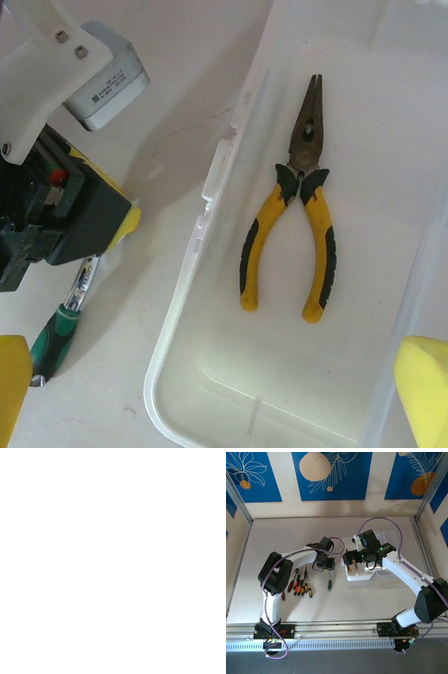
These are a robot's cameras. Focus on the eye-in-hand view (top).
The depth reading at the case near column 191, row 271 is 18.3 centimetres.
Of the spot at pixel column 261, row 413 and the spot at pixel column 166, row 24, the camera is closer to the spot at pixel column 261, row 413.
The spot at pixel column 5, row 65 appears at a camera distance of 17.0 centimetres.
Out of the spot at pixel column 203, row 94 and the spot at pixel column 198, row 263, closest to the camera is the spot at pixel column 198, row 263.
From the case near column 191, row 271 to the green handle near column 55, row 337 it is 13.8 centimetres.
